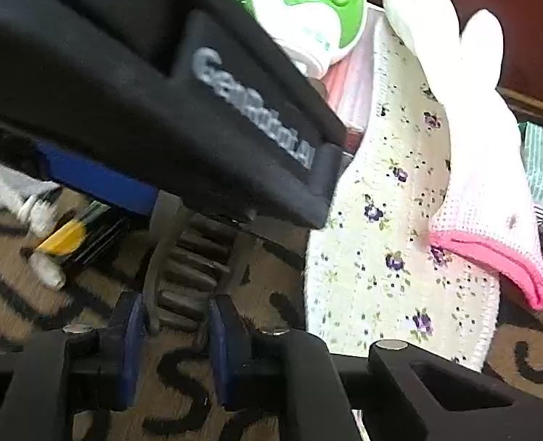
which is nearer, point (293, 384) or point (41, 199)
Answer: point (293, 384)
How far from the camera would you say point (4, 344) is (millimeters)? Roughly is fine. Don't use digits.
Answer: one hundred thirty-seven millimetres
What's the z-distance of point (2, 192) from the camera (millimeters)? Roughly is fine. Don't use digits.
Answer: one hundred seventy-eight millimetres
